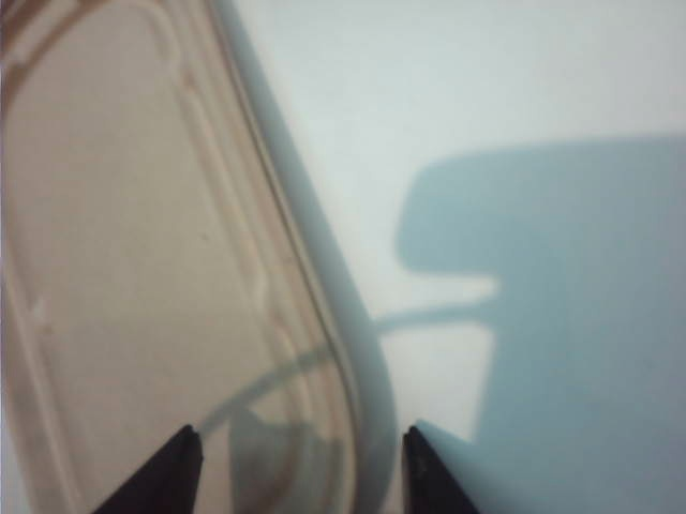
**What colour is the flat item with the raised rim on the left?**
Beige or tan

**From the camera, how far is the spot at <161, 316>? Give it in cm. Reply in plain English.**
About 14.5 cm.

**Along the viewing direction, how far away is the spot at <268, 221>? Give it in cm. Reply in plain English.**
The camera is 12.7 cm from the spot at <268, 221>.

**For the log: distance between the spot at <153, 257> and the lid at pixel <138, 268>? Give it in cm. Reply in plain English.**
About 0.7 cm apart.

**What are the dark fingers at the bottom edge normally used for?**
They're normally used for gripping and picking up objects.

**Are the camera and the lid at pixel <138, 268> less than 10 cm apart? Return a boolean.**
False

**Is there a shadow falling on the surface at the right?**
Yes, there is.

